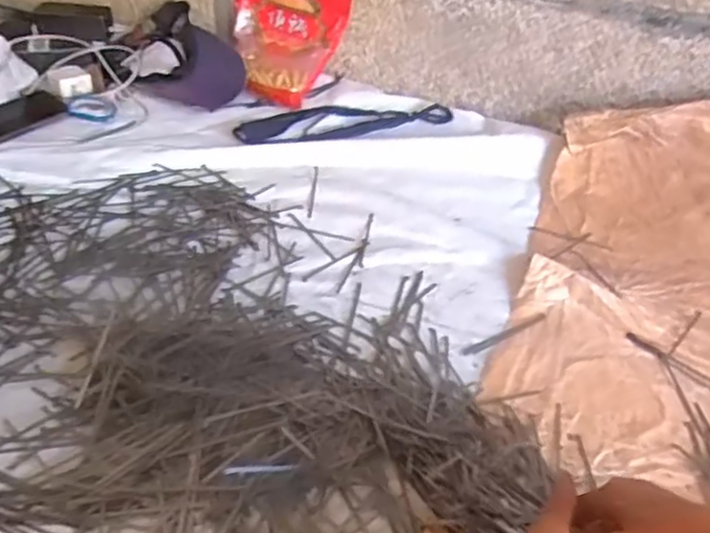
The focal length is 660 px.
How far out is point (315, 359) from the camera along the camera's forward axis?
2.254 feet

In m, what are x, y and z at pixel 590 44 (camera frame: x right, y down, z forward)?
(0.368, -0.347, 1.030)

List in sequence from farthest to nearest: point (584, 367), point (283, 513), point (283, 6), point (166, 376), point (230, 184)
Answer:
point (283, 6), point (230, 184), point (584, 367), point (166, 376), point (283, 513)

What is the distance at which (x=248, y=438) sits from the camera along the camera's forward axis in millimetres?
578

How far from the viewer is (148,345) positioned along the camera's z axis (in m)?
0.65

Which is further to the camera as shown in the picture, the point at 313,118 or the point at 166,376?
the point at 313,118

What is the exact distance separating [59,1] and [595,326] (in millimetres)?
1175

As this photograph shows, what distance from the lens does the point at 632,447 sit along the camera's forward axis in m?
0.64

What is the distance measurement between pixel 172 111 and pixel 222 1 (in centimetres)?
26.1

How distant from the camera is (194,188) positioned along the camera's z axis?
2.949 feet

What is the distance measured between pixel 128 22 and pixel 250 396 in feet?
3.09

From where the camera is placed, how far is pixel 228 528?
0.53 m

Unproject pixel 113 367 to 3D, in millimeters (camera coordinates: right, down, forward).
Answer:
(-230, 97, 629)

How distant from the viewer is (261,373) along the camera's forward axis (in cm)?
65.2

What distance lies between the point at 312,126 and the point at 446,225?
0.976 ft

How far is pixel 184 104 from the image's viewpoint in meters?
1.09

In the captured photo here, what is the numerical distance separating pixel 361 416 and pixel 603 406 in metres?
0.26

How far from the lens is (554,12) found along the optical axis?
102.3cm

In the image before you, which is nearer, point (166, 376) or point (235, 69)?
point (166, 376)

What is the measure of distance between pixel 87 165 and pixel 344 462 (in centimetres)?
58.9

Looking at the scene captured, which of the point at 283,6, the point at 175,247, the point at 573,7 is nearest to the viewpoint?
the point at 175,247

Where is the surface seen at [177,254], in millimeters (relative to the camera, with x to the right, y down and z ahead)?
(-214, -14, 793)
